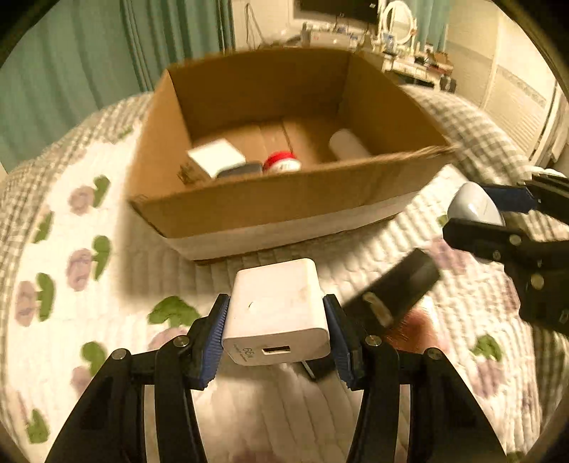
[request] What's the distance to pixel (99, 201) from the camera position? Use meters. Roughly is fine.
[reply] 0.19 m.
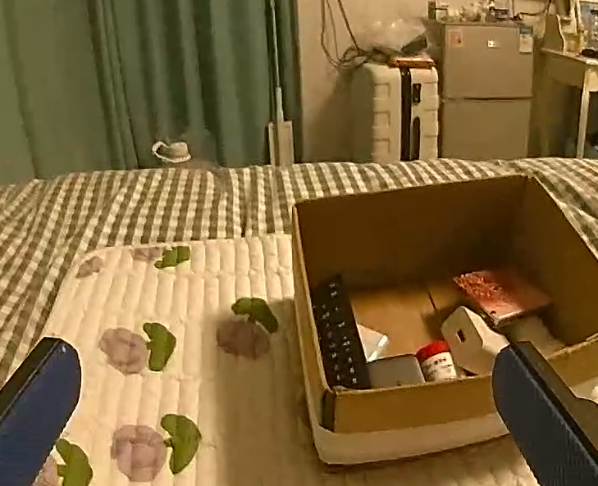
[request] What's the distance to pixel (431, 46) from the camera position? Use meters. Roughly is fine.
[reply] 1.79 m.
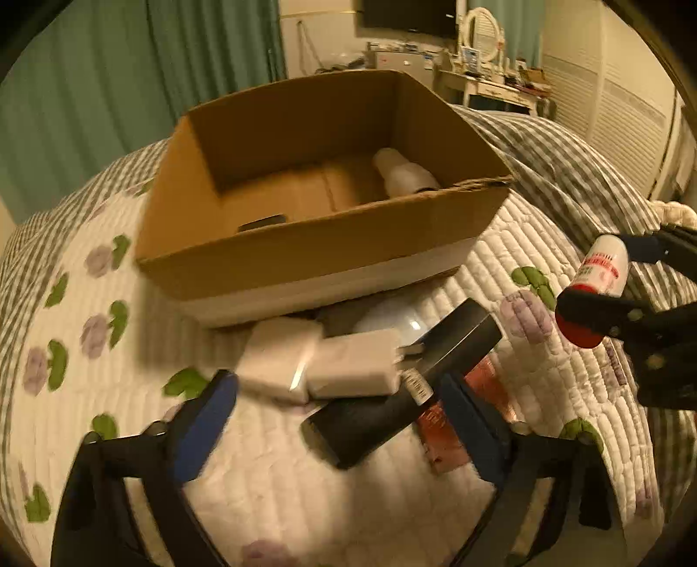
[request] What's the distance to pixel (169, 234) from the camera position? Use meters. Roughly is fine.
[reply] 0.15 m.
